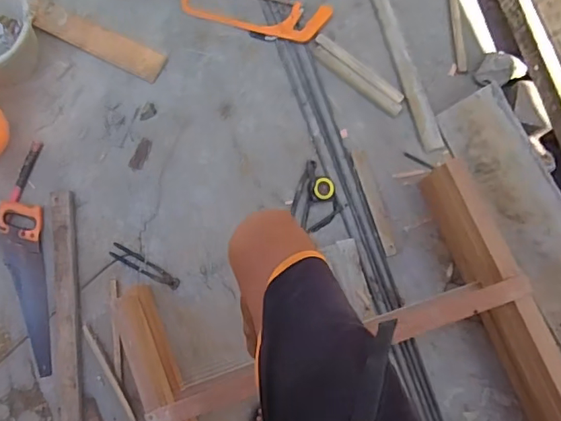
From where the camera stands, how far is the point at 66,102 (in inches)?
54.38

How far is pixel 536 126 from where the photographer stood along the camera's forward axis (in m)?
1.343

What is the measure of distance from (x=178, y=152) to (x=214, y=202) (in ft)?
0.571

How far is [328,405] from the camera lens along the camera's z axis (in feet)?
1.774

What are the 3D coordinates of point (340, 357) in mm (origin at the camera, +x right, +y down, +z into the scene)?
(61, 158, 549)

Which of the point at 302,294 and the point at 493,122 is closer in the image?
the point at 302,294

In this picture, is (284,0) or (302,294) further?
(284,0)

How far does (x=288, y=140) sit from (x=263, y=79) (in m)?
0.189

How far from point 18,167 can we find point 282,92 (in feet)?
2.564

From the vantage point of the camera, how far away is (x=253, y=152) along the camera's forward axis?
54.26 inches

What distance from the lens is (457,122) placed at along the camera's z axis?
1.368 metres

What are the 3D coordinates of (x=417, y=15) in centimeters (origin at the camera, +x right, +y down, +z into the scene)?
(36.0, -52.8, 142.0)

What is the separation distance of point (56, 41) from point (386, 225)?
108.2 cm

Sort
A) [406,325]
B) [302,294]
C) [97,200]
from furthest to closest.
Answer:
[97,200] → [406,325] → [302,294]

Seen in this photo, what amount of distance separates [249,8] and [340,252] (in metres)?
0.734

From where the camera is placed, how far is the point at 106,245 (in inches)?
53.18

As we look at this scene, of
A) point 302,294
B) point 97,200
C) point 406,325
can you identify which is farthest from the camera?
point 97,200

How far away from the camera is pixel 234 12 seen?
56.16 inches

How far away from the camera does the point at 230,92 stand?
1.398 metres

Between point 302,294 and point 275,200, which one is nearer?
point 302,294

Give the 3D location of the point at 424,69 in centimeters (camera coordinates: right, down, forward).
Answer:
(37.6, -38.0, 141.5)

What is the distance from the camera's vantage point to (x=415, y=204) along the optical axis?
138.2 centimetres

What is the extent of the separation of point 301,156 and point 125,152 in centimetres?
49.7
